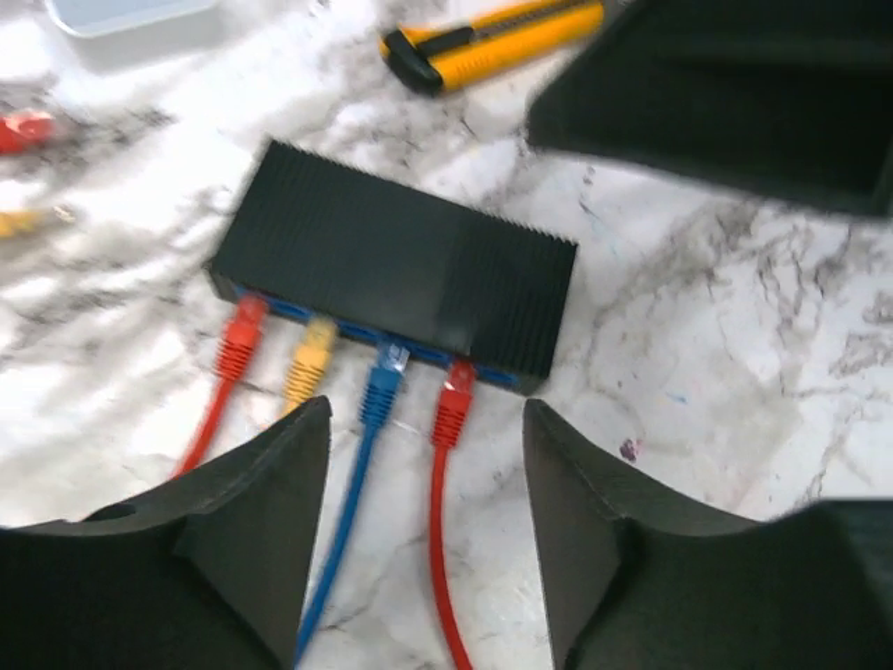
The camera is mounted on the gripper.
Operator: I'm aiming for the yellow plug located at (314, 352): left or right from here?
Robot: left
Operator: If the hand keeps moving straight where it points, how far until the fingertips are level with the yellow plug located at (314, 352) (meters)? Just the number.
Robot: 0.052
